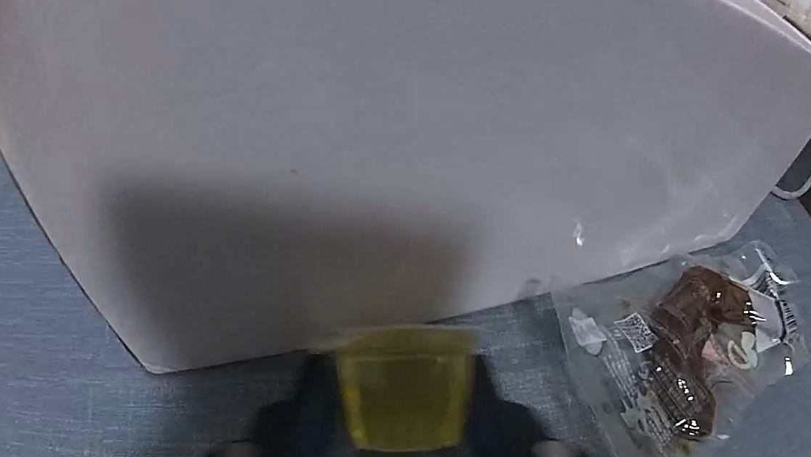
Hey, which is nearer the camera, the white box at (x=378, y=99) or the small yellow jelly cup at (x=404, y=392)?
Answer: the white box
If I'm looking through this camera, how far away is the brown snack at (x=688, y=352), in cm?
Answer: The brown snack at (x=688, y=352) sits about 14.0 cm away.
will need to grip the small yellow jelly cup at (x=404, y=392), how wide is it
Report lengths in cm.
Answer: About 3.3 cm, judging by the image.
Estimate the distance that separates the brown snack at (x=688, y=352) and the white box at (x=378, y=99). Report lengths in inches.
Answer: Best guess: 5.8 in.
